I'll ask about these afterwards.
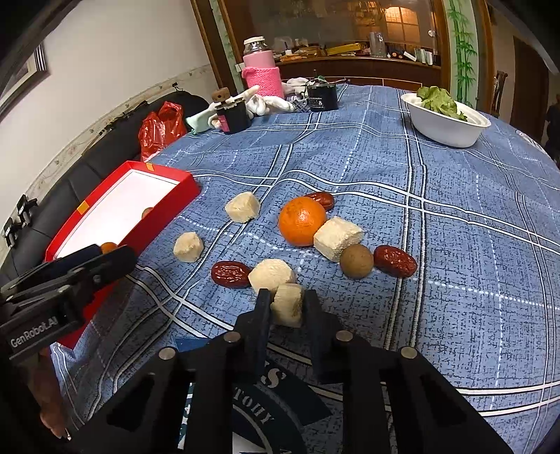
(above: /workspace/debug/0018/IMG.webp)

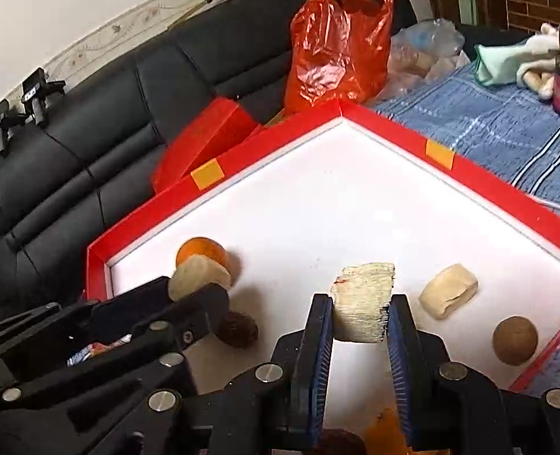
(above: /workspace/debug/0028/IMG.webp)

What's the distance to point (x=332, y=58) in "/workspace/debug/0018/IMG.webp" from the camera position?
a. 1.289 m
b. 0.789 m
b. 0.789 m
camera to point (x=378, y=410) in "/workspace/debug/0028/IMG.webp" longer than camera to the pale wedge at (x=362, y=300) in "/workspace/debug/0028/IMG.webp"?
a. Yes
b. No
a. Yes
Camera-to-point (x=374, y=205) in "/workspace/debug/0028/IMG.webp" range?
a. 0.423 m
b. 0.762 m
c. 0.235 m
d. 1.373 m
c. 0.235 m
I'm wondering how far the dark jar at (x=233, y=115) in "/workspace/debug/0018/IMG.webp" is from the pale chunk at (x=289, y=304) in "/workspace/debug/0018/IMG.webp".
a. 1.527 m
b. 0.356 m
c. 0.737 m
b. 0.356 m
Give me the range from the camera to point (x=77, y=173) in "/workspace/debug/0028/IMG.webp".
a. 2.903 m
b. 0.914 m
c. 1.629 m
b. 0.914 m
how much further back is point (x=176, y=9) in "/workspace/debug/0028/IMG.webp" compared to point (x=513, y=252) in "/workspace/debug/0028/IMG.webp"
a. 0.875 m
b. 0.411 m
a. 0.875 m
